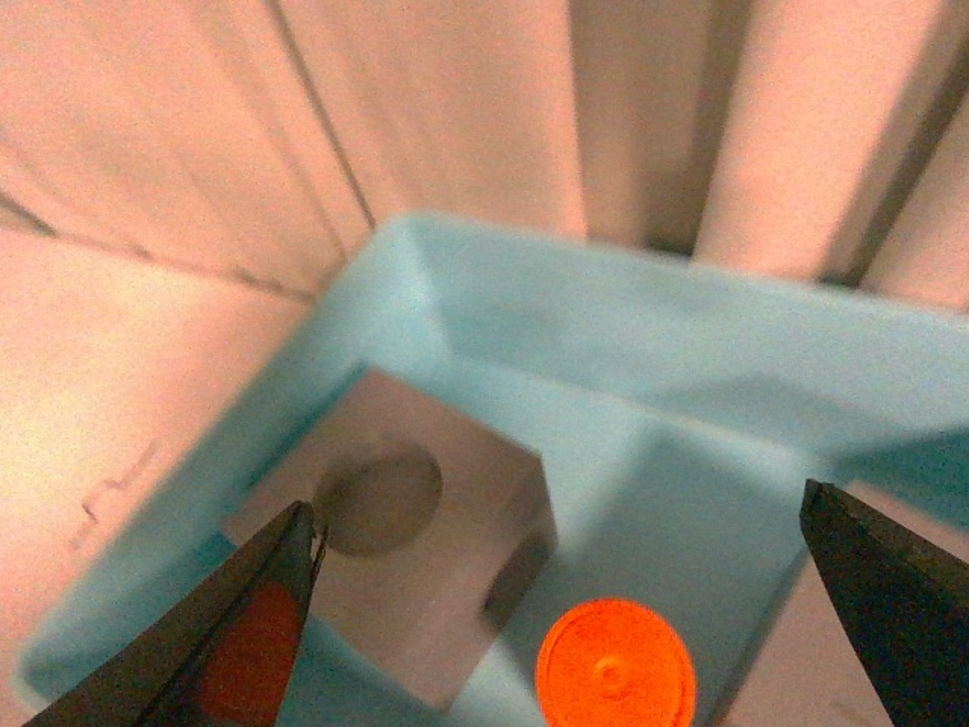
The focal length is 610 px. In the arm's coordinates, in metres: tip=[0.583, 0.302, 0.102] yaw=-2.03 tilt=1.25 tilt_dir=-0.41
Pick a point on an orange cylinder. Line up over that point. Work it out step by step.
Orange cylinder: pixel (618, 668)
Going straight down, the gripper lands at: (560, 673)
Error right in the picture ≈ 0.017 m
Error up in the picture ≈ 0.001 m
Picture right, in the arm's axes = (cos(yaw), sin(yaw)) = (cos(-2.03), sin(-2.03)) = (-0.443, -0.896)
Picture up, in the arm's axes = (-sin(yaw), cos(yaw)) = (0.896, -0.443)
Move = error right · picture right + error up · picture up = 0.017 · (-0.443, -0.896) + 0.001 · (0.896, -0.443) = (-0.007, -0.016) m
Target = tip + move = (0.583, 0.302) + (-0.007, -0.016) = (0.576, 0.286) m
Length of the move = √((-0.007)² + (-0.016)²) = 0.017 m
Lined up already (within 0.02 m)? 0.017 < 0.02, so yes
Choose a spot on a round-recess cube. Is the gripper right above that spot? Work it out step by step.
Round-recess cube: pixel (391, 530)
Going straight down, the gripper lands at: (560, 673)
Error right in the picture ≈ -0.056 m
Error up in the picture ≈ 0.048 m
Picture right, in the arm's axes = (cos(yaw), sin(yaw)) = (cos(-2.03), sin(-2.03)) = (-0.443, -0.896)
Picture up, in the arm's axes = (-sin(yaw), cos(yaw)) = (0.896, -0.443)
Move = error right · picture right + error up · picture up = -0.056 · (-0.443, -0.896) + 0.048 · (0.896, -0.443) = (0.068, 0.029) m
Target = tip + move = (0.583, 0.302) + (0.068, 0.029) = (0.651, 0.331) m
Length of the move = √(0.068² + 0.029²) = 0.074 m
Lined up (within 0.02 m)? 0.074 ≥ 0.02, so no
